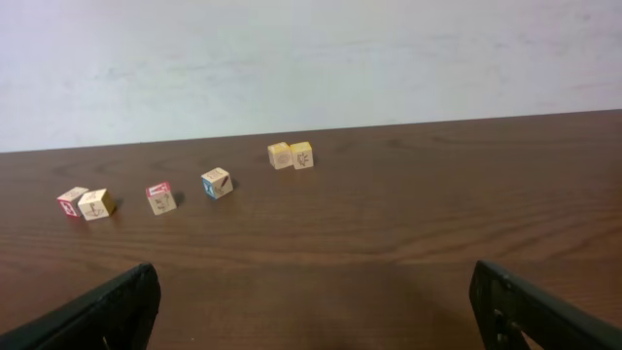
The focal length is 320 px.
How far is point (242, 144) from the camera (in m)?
0.589
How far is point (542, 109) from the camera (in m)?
0.562
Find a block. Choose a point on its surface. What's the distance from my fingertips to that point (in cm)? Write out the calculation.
Where the fingertips would meet: at (307, 289), depth ~ 9.5 cm
Block: at (68, 199), depth ~ 42.8 cm
Forward = object depth - fingertip depth = 42.8 - 9.5 = 33.3 cm
Right of the fingertips ~ -32.8 cm
Down from the fingertips ~ 0.1 cm
Straight-line distance = sqrt(forward**2 + right**2 + down**2) = sqrt(33.3**2 + (-32.8)**2 + 0.1**2) = 46.7 cm
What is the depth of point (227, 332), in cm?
26.7
